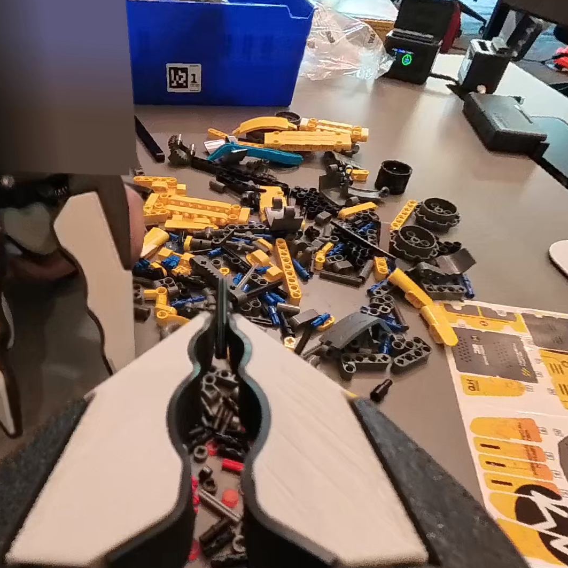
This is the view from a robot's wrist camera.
Camera-wise, the spot at (314, 75) or the spot at (163, 478), which is closer?
the spot at (163, 478)
Give me the range from the camera to the spot at (296, 224).
36.2 centimetres
From the camera, how far is the spot at (440, 429)?
24.8 centimetres
